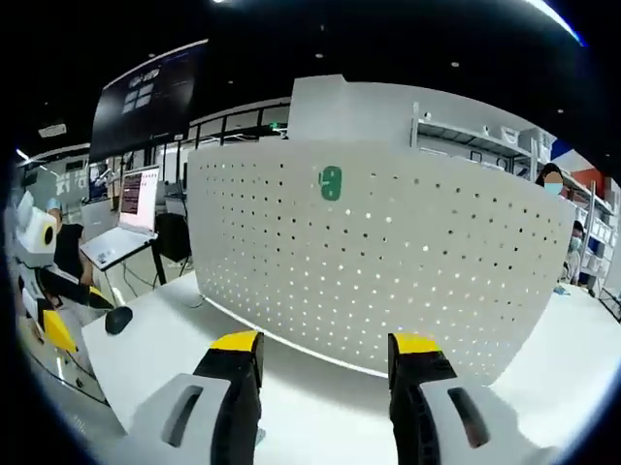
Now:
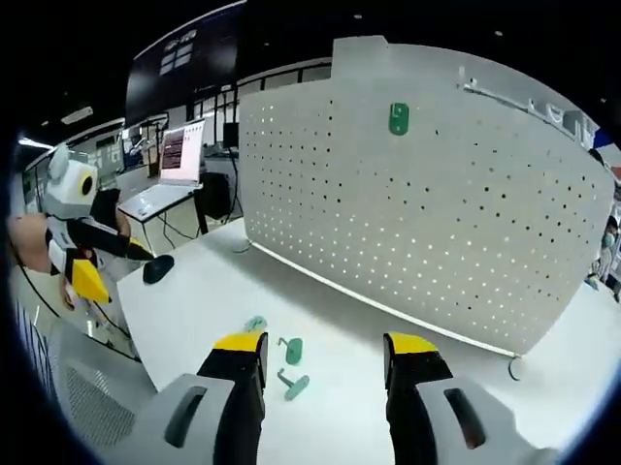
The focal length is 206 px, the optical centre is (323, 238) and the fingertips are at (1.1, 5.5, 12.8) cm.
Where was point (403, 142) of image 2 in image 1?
[336, 205]
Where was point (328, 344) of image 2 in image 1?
[280, 398]
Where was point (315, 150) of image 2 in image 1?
[258, 209]
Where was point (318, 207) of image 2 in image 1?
[263, 263]
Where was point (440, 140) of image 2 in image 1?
[374, 199]
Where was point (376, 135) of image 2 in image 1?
[310, 199]
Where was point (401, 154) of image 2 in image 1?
[336, 214]
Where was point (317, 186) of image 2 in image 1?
[262, 243]
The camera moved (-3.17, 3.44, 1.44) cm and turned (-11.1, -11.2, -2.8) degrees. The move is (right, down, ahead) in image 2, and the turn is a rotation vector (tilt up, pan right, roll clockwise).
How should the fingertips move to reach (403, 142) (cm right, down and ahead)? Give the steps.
Match in image 1: (336, 205)
Lens distortion: too large to triangulate
Depth ≈ 22.9 cm
Right of the camera ≈ 10.3 cm
Down from the camera ≈ -12.3 cm
From the fingertips = (right, down, depth) − fingertips = (10.3, -12.3, 22.9) − (1.1, 5.5, 12.8) = (9.2, -17.8, 10.1) cm
Between the fingers? no
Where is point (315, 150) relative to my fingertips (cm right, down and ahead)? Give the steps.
Match in image 1: (258, 209)
Lens distortion: too large to triangulate
Depth ≈ 30.7 cm
Right of the camera ≈ -1.2 cm
Down from the camera ≈ -14.0 cm
From the fingertips = (right, down, depth) − fingertips = (-1.2, -14.0, 30.7) − (1.1, 5.5, 12.8) = (-2.3, -19.5, 17.9) cm
Between the fingers? no
